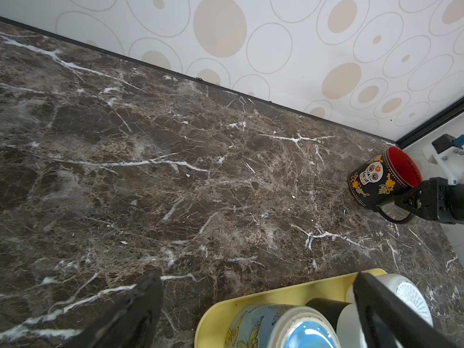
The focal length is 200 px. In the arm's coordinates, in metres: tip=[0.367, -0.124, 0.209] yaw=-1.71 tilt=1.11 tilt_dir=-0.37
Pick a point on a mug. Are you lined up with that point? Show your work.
Mug: pixel (373, 180)
Spot straight below the gripper: (191, 304)
Gap right in the picture ≈ 0.343 m
Gap up in the picture ≈ 0.218 m
Picture right, in the arm's axes = (cos(yaw), sin(yaw)) = (cos(-1.71), sin(-1.71)) = (-0.139, -0.990)
Picture up, in the arm's axes = (-sin(yaw), cos(yaw)) = (0.990, -0.139)
Move = gap right × picture right + gap up × picture up = 0.343 × (-0.139, -0.990) + 0.218 × (0.990, -0.139) = (0.168, -0.370) m
Goal = tip + move = (0.367, -0.124) + (0.168, -0.370) = (0.535, -0.494) m
Length of the move = √(0.168² + (-0.370)²) = 0.406 m
Lined up (within 0.02 m)? 0.406 ≥ 0.02, so no
